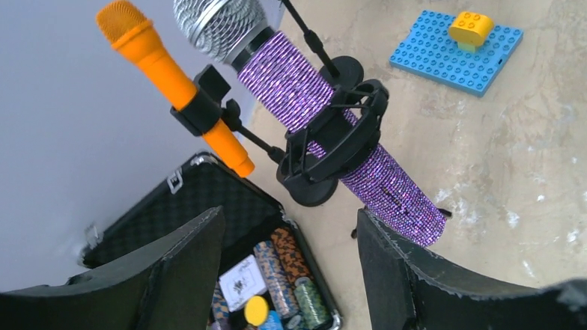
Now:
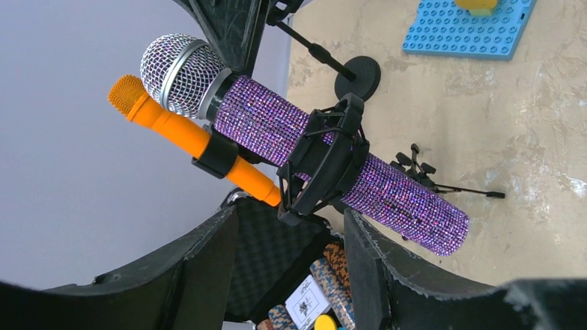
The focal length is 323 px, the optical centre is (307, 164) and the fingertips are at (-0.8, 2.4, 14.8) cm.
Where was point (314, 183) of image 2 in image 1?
[335, 152]
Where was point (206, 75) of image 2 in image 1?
[247, 20]
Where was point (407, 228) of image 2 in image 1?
[394, 217]
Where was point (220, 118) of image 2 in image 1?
[249, 67]
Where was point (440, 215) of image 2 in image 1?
[425, 211]
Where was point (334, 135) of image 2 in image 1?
[361, 112]
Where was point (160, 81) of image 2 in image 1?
[199, 11]
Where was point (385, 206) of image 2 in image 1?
[381, 192]
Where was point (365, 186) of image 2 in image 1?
[368, 169]
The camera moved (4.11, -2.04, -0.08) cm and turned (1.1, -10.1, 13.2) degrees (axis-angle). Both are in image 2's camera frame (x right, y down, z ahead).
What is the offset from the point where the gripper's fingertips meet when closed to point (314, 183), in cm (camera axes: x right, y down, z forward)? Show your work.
In image 1: (335, 152)
Lens distortion: small
Without the rotation = (335, 152) rotated by (-1.1, 10.1, -13.2) degrees = (390, 145)
Shift in x = 390 - 314 = 76 px
Pixels from centre = 390 - 307 = 83 px
Depth = (focal length * move right - pixels from centre * move ahead) / shift = (323 * 4.11 - 83 * (-0.08)) / 76 = (1327.53 - (-6.64)) / 76 = 1334.17 / 76 = 17.6 cm
Right of the camera = (x - centre x) * depth / focal length = (314 - 307) * 17.6 / 323 = 0.4 cm
Down from the camera = (y - centre y) * depth / focal length = (183 - 164) * 17.6 / 323 = 1.0 cm
Offset = (right, down, depth) - fingertips = (0.4, 1.0, 17.6) - (-0.8, 2.4, 14.8) = (1.2, -1.4, 2.8) cm
Between the fingers? no
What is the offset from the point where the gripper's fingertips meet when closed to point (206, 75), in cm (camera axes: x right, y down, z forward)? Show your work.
In image 1: (247, 20)
Lens distortion: small
Without the rotation = (247, 20) rotated by (-1.1, 10.1, -13.2) degrees = (275, 41)
Shift in x = 275 - 206 = 69 px
Pixels from centre = 275 - 307 = -32 px
Depth = (focal length * move right - pixels from centre * move ahead) / shift = (323 * 4.11 - (-32) * (-0.08)) / 69 = (1327.53 - 2.56) / 69 = 1324.97 / 69 = 19.2 cm
Right of the camera = (x - centre x) * depth / focal length = (206 - 307) * 19.2 / 323 = -6.0 cm
Down from the camera = (y - centre y) * depth / focal length = (75 - 164) * 19.2 / 323 = -5.3 cm
Offset = (right, down, depth) - fingertips = (-6.0, -5.3, 19.2) - (-0.8, 2.4, 14.8) = (-5.2, -7.7, 4.4) cm
Between the fingers? no
